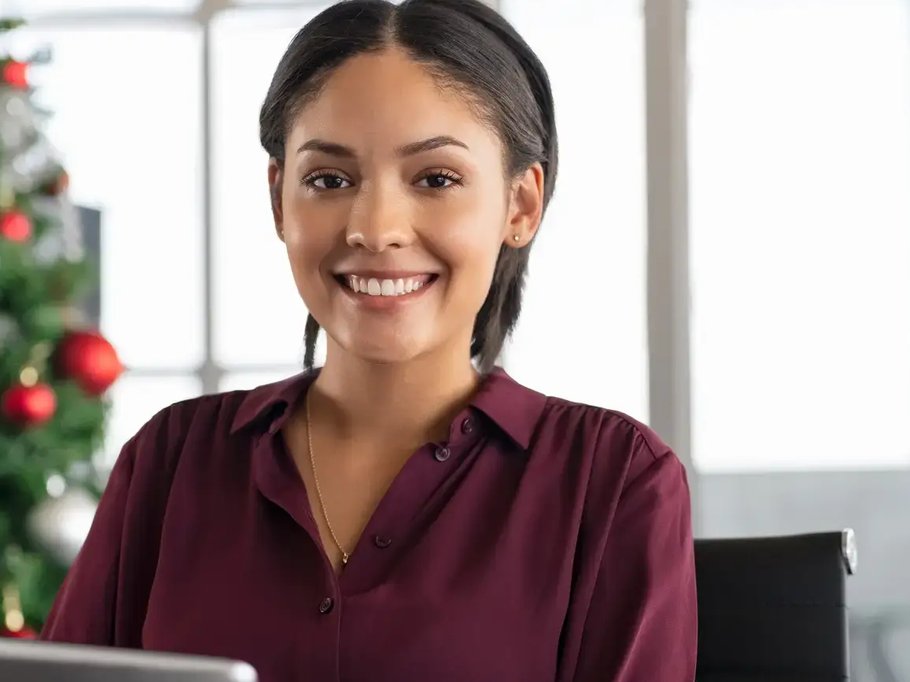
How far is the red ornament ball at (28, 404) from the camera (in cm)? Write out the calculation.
Opposite edges: (0, 404), (57, 404)
Real size: about 9.8 cm
Apparent size = 57 - 0 = 57 px
Focal length: about 1600 px
Depth = focal length * real size / apparent size = 1600 * 9.8 / 57 = 275.1 cm
